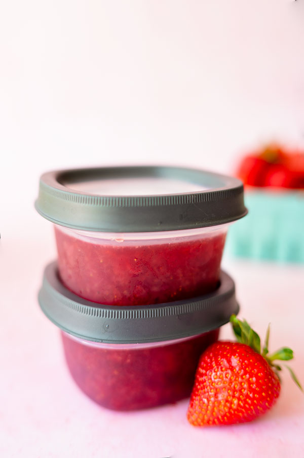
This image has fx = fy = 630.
Measure the width of the whole fresh strawberry seen at <236, 380> from the image. A rough figure will do.

Just about 36 millimeters.

For my lab report, what is the width of the container with screw lid seen at <140, 230>? A rough figure will do.

Looks like 77 millimeters.

Which one's longer overall, the strawberry green leaf seen at <245, 333> or the whole fresh strawberry seen at <236, 380>?

That would be the whole fresh strawberry.

Test: the stacked plastic container seen at <139, 276> width greater than 30 millimeters?

yes

How long is the gray green screw-on lid seen at <140, 205> from one end to the other? A rough figure will do.

Around 82 millimeters long.

How wide must the gripper open to fit around the strawberry green leaf seen at <245, 333>? A rough figure will do.

8 millimeters, roughly.

